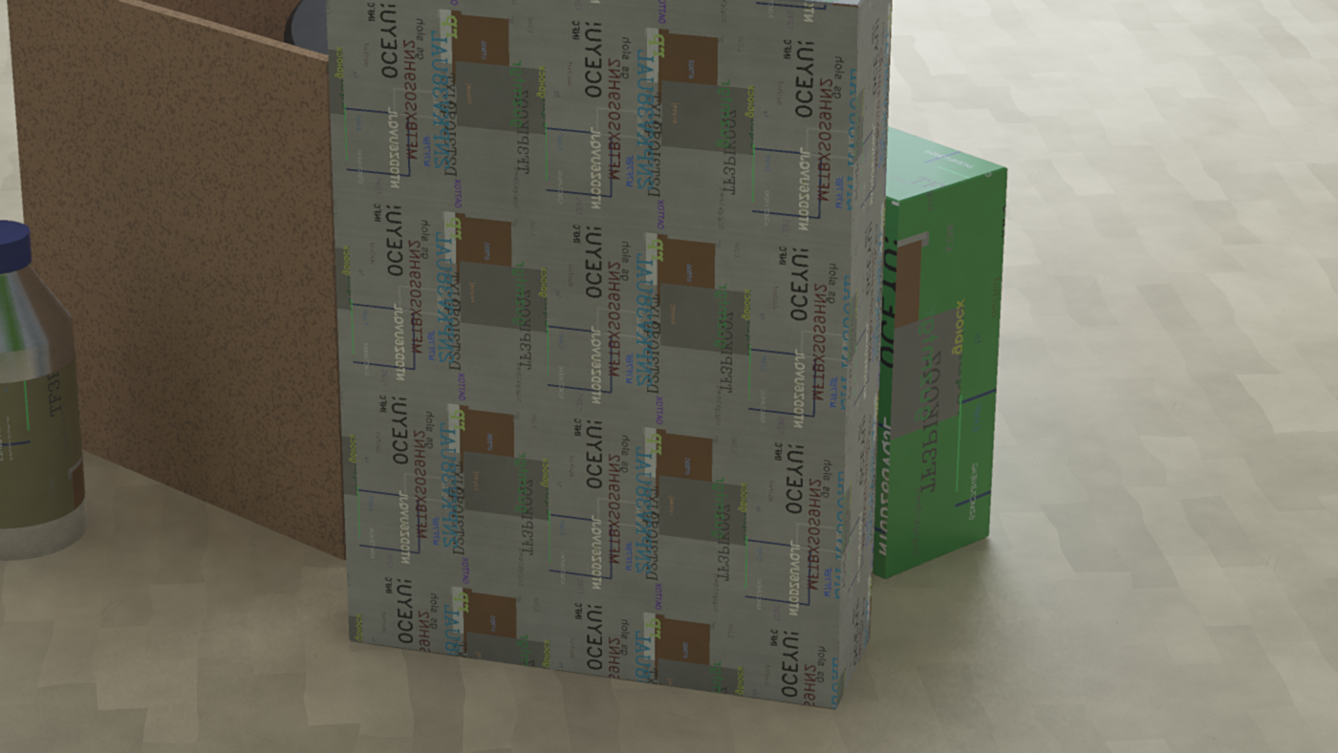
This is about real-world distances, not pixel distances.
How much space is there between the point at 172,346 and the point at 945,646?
0.362 metres

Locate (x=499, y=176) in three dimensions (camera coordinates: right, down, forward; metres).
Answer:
(-0.063, -0.074, 1.201)

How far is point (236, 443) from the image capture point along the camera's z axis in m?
1.390

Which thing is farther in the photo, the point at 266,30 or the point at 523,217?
the point at 266,30

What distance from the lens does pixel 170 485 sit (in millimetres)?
1430

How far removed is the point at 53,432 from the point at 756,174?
35.3cm

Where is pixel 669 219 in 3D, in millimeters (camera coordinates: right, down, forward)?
(0, -58, 1189)

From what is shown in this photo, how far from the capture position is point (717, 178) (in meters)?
1.177

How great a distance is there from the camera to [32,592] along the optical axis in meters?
1.336

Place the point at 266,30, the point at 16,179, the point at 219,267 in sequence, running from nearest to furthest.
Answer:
the point at 219,267 < the point at 266,30 < the point at 16,179

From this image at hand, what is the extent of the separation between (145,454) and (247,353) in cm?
9.8

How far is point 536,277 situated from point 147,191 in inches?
9.56

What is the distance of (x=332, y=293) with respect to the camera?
1.318 metres

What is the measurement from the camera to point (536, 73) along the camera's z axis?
1181mm

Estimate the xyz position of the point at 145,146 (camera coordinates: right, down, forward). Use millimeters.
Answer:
(-222, -97, 1370)

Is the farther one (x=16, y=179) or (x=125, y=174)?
(x=16, y=179)

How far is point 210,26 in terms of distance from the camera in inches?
51.99

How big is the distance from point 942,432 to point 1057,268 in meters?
0.356

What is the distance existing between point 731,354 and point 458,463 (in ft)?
0.405

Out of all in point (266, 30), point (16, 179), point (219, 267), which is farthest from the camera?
point (16, 179)

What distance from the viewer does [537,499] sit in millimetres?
1249

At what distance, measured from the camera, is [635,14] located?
1162 millimetres
